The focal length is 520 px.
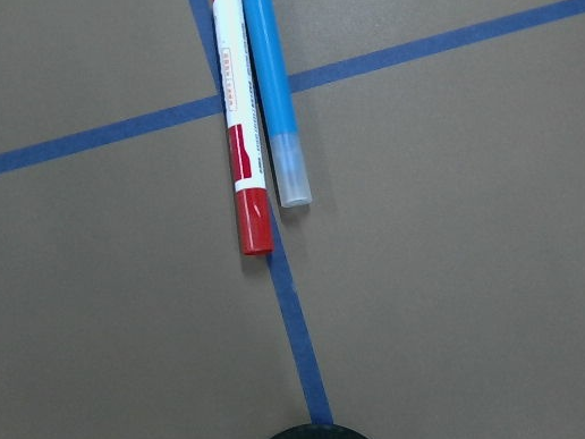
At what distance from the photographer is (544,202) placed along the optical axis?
0.265 metres

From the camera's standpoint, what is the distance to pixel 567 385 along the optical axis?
247 millimetres

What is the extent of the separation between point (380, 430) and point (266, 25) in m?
0.208

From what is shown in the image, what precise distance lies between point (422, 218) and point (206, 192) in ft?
0.361

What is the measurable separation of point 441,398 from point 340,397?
4.8cm

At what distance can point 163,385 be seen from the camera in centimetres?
24.8

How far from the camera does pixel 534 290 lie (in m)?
0.256

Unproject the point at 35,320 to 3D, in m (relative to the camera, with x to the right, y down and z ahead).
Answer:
(-0.124, 0.049, 0.255)

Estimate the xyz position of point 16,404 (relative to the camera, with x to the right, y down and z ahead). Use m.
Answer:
(-0.130, 0.087, 0.248)

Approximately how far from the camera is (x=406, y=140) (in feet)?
0.892

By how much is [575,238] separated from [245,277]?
0.168 m

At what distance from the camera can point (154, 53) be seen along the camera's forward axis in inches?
11.11

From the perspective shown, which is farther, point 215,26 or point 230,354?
point 215,26

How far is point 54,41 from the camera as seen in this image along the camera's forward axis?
0.930 ft

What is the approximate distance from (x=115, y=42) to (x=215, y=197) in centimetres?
10.1

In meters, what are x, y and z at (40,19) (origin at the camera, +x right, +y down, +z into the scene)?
(-0.135, -0.107, 0.286)

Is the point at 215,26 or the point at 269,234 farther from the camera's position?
the point at 215,26

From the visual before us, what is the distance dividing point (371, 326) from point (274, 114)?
115 millimetres

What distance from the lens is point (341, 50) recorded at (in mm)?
282

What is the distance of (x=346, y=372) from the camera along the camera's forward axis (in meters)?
0.249

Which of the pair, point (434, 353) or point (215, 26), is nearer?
point (434, 353)
